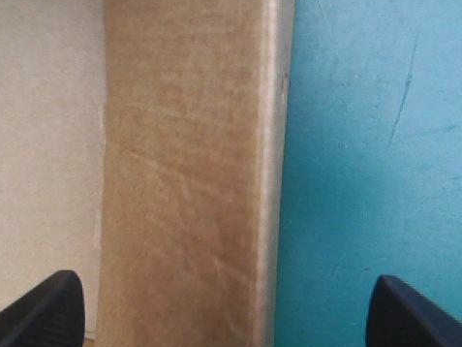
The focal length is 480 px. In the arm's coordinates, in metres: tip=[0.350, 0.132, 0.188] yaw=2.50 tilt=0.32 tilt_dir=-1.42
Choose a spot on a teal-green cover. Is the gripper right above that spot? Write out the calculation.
Teal-green cover: pixel (408, 183)
Going straight down, the gripper lands at: (225, 306)
Error right in the picture ≈ 0.057 m
Error up in the picture ≈ 0.021 m
Picture right, in the arm's axes = (cos(yaw), sin(yaw)) = (cos(2.50), sin(2.50)) = (-0.801, 0.598)
Picture up, in the arm's axes = (-sin(yaw), cos(yaw)) = (-0.598, -0.801)
Move = error right · picture right + error up · picture up = 0.057 · (-0.801, 0.598) + 0.021 · (-0.598, -0.801) = (-0.058, 0.017) m
New position = tip + move = (0.350, 0.132) + (-0.058, 0.017) = (0.292, 0.149) m
Distance to move = √((-0.058)² + 0.017²) = 0.060 m
Lined up (within 0.02 m)? 0.060 ≥ 0.02, so no
